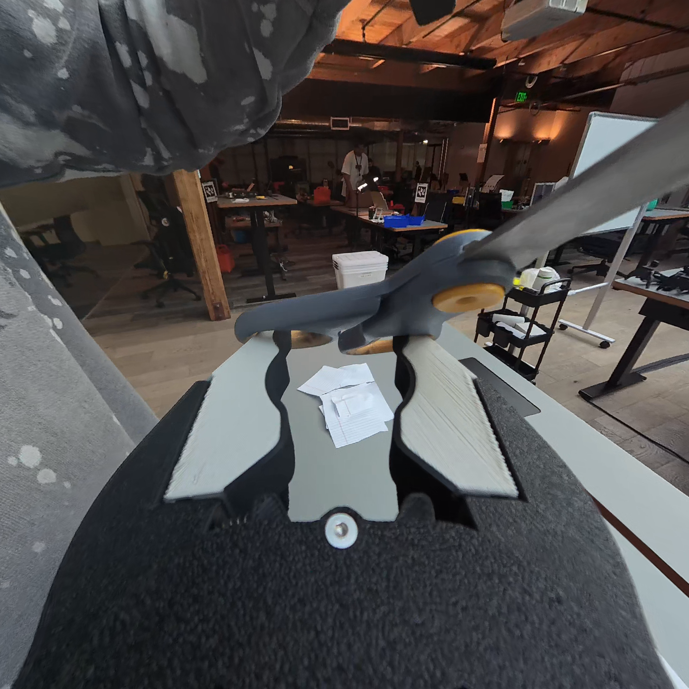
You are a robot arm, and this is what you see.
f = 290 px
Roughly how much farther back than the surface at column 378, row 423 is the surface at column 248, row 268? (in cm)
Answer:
382.2 cm
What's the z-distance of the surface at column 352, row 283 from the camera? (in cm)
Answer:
321.1 cm
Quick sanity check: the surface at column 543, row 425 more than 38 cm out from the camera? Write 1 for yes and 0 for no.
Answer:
1
